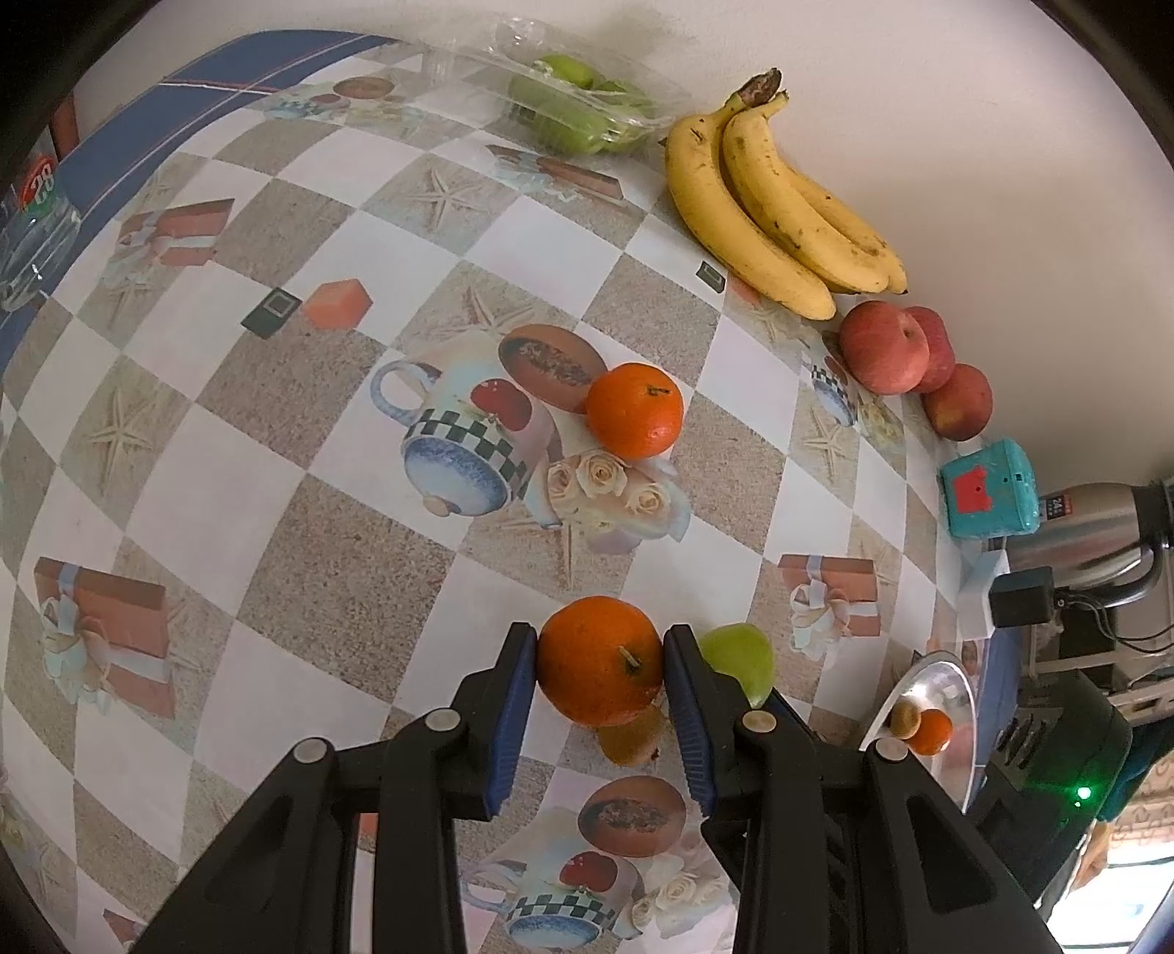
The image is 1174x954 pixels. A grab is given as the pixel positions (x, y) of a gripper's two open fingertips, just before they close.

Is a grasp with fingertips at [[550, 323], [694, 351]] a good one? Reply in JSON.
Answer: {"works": false, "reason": "misses"}

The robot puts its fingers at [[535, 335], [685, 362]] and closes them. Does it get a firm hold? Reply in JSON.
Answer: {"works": false, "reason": "misses"}

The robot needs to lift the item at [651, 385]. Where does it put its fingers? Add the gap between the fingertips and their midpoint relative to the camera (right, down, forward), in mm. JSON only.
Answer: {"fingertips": [[576, 367], [671, 475]], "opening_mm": 62, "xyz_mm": [13, -41, 190]}

